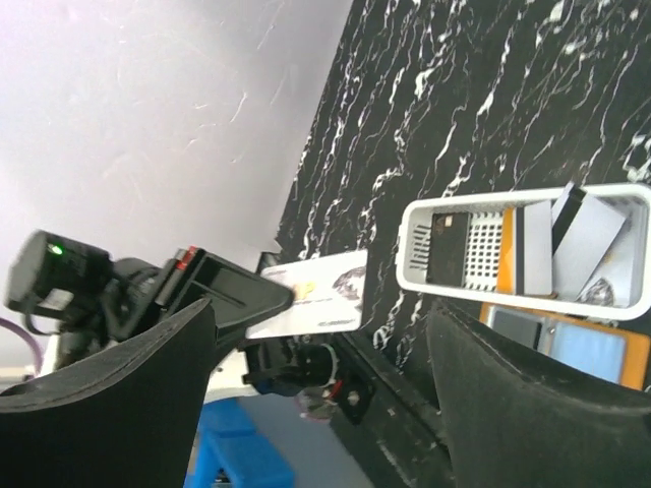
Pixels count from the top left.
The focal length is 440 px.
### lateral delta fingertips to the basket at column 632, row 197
248 mm right, roughly.

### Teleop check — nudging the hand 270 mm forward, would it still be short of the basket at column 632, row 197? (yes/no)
no

